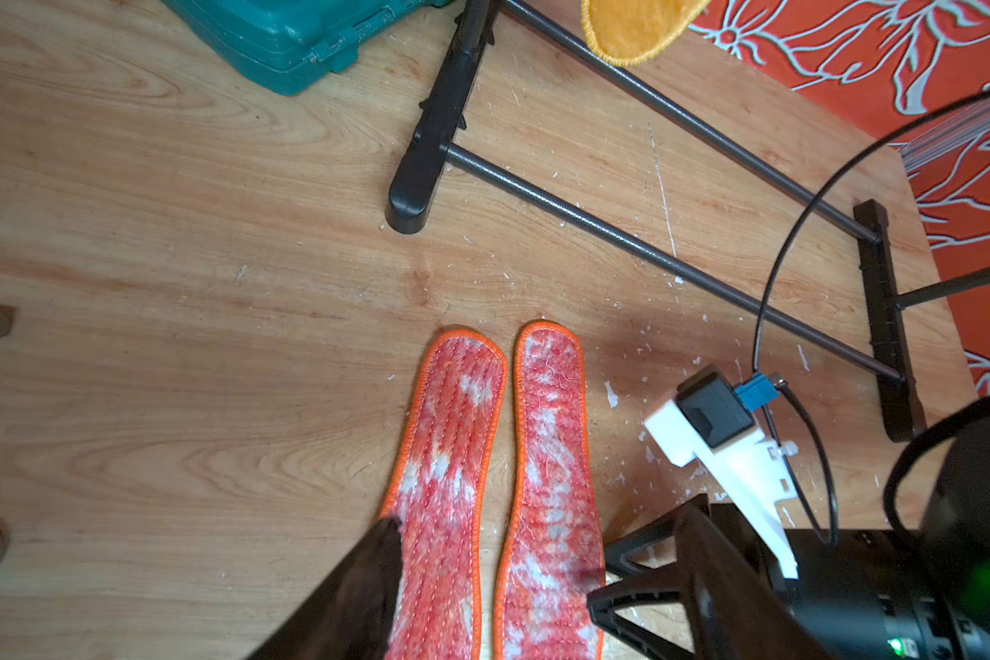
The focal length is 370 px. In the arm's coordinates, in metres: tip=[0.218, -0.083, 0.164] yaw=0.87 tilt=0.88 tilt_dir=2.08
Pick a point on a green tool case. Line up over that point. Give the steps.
Green tool case: pixel (283, 43)
Spot straight below the gripper: (429, 493)
Gap right in the image ≈ -0.112 m
Gap up in the image ≈ 0.238 m
Image right, in the arm's axes = (cos(yaw), sin(yaw)) = (cos(0.87), sin(0.87)) = (0.645, 0.764)
Image up, in the arm's axes = (-sin(yaw), cos(yaw)) = (-0.764, 0.645)
Move = gap right × image right + gap up × image up = -0.112 × (0.645, 0.764) + 0.238 × (-0.764, 0.645) = (-0.254, 0.068) m
New position = tip + move = (0.218, -0.083) + (-0.254, 0.068) = (-0.036, -0.015) m
Length of the move = √((-0.254)² + 0.068²) = 0.263 m
Lined up already (within 0.02 m)? 0.263 ≥ 0.02, so no
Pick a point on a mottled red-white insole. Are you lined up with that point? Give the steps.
Mottled red-white insole: pixel (439, 475)
Spot straight below the gripper: (429, 493)
Gap right in the image ≈ 0.005 m
Gap up in the image ≈ 0.010 m
Image right, in the arm's axes = (cos(yaw), sin(yaw)) = (cos(0.87), sin(0.87)) = (0.645, 0.764)
Image up, in the arm's axes = (-sin(yaw), cos(yaw)) = (-0.764, 0.645)
Move = gap right × image right + gap up × image up = 0.005 × (0.645, 0.764) + 0.010 × (-0.764, 0.645) = (-0.004, 0.010) m
New position = tip + move = (0.218, -0.083) + (-0.004, 0.010) = (0.214, -0.073) m
Length of the move = √((-0.004)² + 0.010²) = 0.011 m
Lined up (within 0.02 m)? 0.011 < 0.02, so yes
